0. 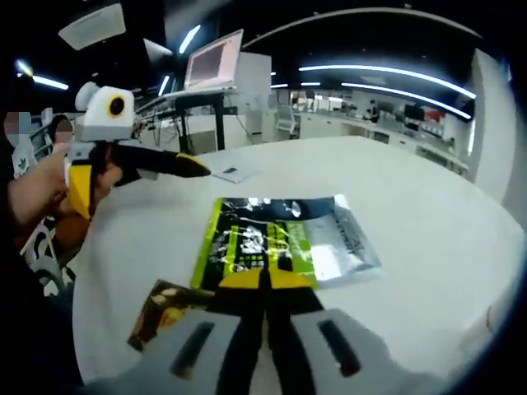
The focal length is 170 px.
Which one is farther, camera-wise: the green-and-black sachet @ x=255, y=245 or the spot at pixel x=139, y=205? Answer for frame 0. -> The spot at pixel x=139, y=205.
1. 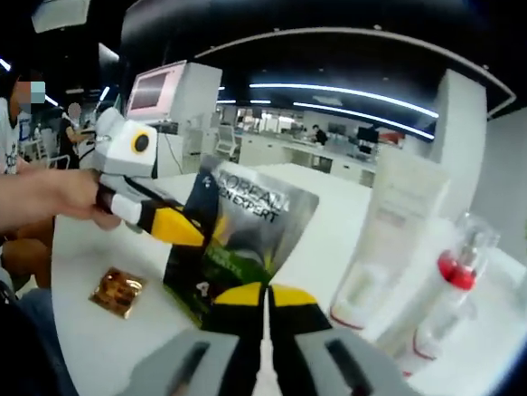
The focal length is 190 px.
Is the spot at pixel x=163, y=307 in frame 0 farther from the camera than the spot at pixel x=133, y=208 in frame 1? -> No.
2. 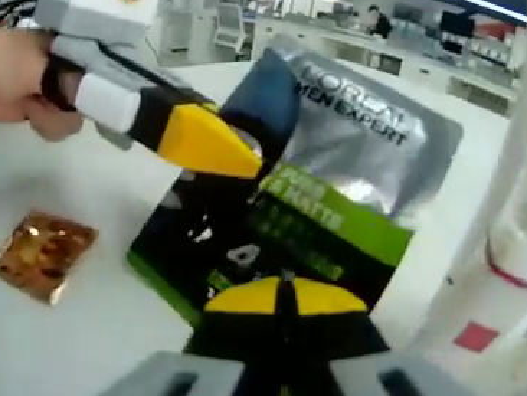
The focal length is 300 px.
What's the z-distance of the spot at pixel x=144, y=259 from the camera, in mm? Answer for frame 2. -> ~165 millimeters.
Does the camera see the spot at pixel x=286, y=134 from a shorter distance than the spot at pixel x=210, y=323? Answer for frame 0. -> No.
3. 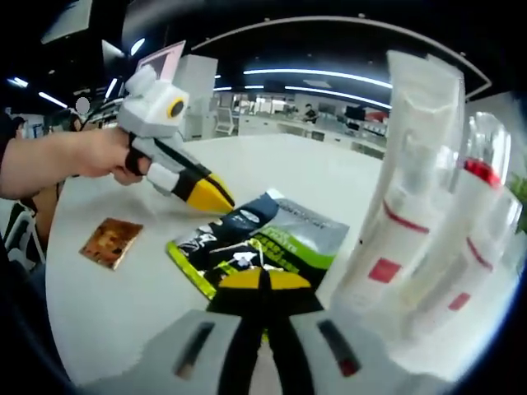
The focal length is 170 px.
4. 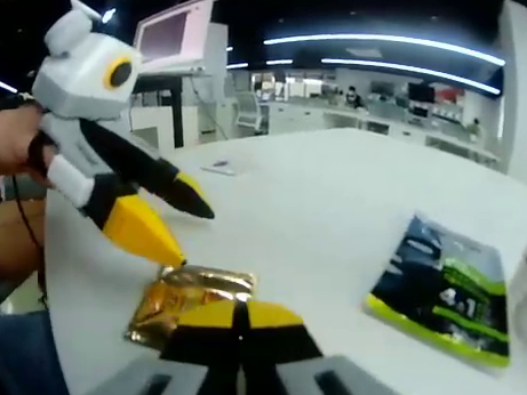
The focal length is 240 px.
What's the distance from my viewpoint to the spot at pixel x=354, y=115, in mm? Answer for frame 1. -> ~4482 millimeters.
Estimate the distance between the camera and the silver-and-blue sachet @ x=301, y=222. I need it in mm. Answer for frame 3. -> ~188 millimeters.
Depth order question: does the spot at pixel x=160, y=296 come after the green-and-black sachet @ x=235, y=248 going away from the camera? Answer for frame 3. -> No.
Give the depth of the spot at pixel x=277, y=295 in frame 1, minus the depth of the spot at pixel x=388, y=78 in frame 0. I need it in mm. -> -2759 millimeters.
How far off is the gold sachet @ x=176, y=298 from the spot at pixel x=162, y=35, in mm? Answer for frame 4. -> ~773 millimeters.
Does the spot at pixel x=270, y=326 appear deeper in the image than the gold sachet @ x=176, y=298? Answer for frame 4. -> No.
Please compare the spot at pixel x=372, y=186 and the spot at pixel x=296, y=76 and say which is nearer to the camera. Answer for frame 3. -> The spot at pixel x=372, y=186.
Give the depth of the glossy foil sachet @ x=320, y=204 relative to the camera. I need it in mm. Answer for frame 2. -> ~135 millimeters.
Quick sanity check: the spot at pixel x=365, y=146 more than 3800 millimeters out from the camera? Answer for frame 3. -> No.
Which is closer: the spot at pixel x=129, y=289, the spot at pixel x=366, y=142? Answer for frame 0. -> The spot at pixel x=129, y=289.
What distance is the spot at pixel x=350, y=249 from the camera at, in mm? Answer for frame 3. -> ~170 millimeters.
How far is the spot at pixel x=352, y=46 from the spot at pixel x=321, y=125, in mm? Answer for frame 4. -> ~3384 millimeters.
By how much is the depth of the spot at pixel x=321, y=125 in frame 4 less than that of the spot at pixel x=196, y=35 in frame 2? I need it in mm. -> 776 millimeters.
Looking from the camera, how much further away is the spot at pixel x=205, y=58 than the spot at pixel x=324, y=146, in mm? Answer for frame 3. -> ~2605 millimeters.
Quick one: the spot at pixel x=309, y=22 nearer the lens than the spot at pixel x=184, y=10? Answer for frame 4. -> No.
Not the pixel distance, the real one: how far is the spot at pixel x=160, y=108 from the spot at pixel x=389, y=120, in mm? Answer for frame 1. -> ~5400 millimeters.
